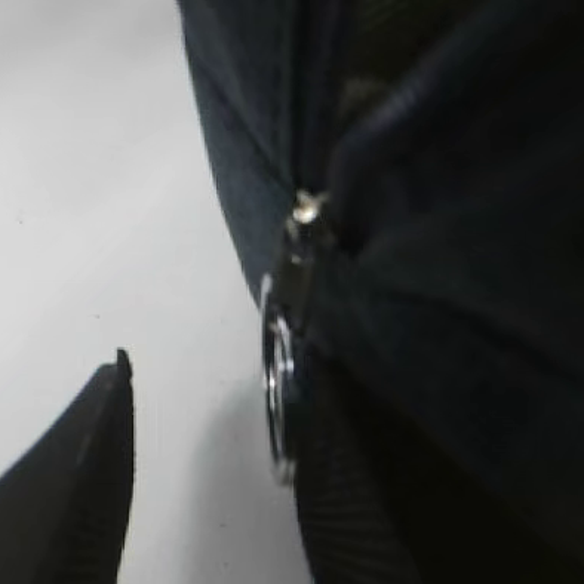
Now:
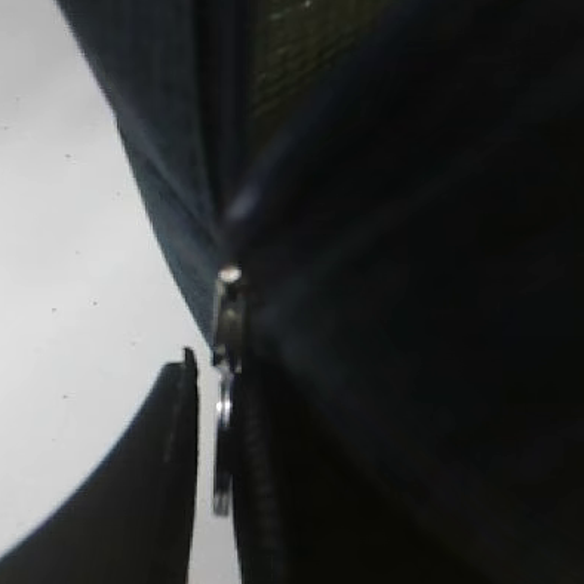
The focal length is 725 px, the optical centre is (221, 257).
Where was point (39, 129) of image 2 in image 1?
[80, 56]
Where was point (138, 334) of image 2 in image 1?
[168, 274]
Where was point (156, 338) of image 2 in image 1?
[186, 280]
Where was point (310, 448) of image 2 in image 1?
on the gripper
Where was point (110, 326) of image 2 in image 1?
[140, 264]
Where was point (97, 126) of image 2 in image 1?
[140, 58]
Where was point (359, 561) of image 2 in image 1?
on the gripper
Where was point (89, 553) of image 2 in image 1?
on the gripper
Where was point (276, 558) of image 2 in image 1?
on the gripper
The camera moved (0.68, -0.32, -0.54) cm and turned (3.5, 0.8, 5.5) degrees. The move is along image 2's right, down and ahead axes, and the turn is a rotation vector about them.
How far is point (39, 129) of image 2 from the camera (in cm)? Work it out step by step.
In image 1: (80, 56)
Lens distortion: small
With the camera's turn undone = (80, 56) rotated by (-3.5, -0.8, -5.5) degrees = (55, 117)
Shift in x = 55 - 39 = 16 px
Pixels from centre = 55 - 221 = -166 px
Depth = (focal length × move right - pixels from centre × move ahead) / shift = (725 × 0.68 - (-166) × (-0.54)) / 16 = (493 - 89.64) / 16 = 403.36 / 16 = 25.2 cm
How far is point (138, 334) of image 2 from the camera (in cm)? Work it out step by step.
In image 1: (168, 274)
Lens distortion: small
With the camera's turn undone = (168, 274) rotated by (-3.5, -0.8, -5.5) degrees = (162, 324)
Shift in x = 162 - 138 = 24 px
Pixels from centre = 162 - 221 = -59 px
Depth = (focal length × move right - pixels from centre × move ahead) / shift = (725 × 0.68 - (-59) × (-0.54)) / 24 = (493 - 31.86) / 24 = 461.14 / 24 = 19.2 cm
